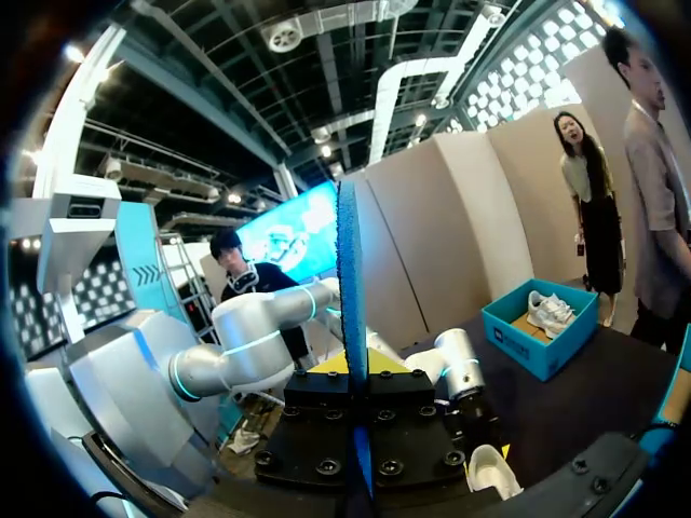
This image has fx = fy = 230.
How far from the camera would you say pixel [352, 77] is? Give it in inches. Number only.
144.5
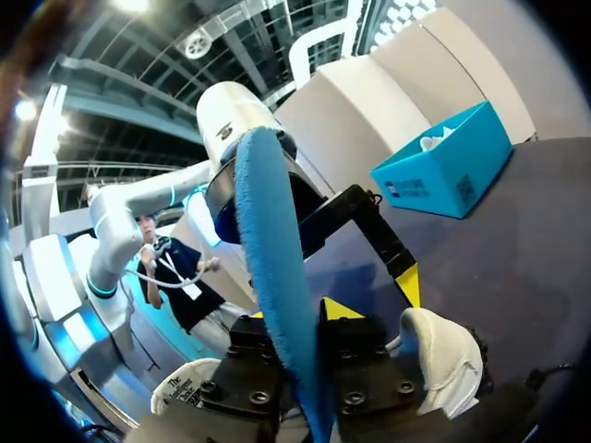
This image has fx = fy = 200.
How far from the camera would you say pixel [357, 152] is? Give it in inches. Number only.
63.2
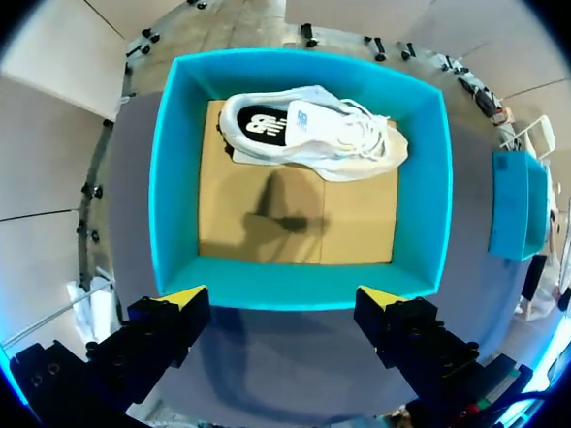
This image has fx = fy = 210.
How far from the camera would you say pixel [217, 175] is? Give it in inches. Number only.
12.8
